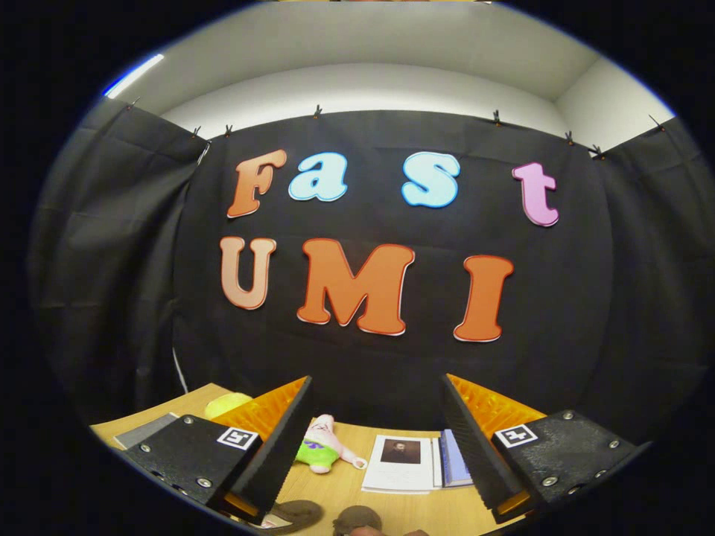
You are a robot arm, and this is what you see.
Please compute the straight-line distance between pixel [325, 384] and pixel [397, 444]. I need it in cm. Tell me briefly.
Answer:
Straight line: 36.3 centimetres.
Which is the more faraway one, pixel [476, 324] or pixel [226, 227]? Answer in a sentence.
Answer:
That would be pixel [226, 227].
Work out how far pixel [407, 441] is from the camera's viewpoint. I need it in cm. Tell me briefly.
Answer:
Looks like 51.4 centimetres.
